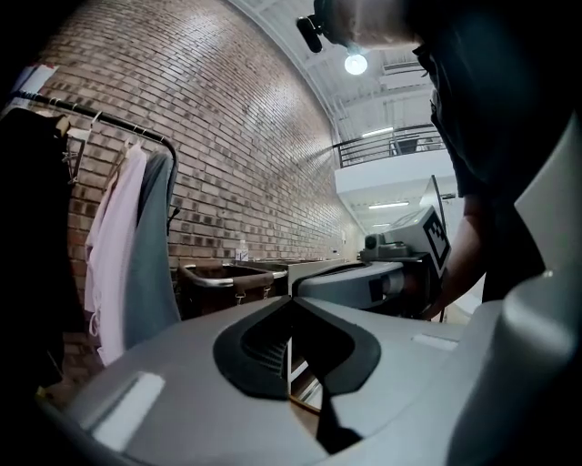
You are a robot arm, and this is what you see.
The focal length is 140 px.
| the spot at pixel (203, 310) distance to camera | 1.1 ft |
| deeper of the spot at pixel (346, 152) and the spot at pixel (284, 238) | the spot at pixel (346, 152) |
| point-to-point distance the spot at pixel (182, 178)–the spot at pixel (315, 128) | 8.9 ft |
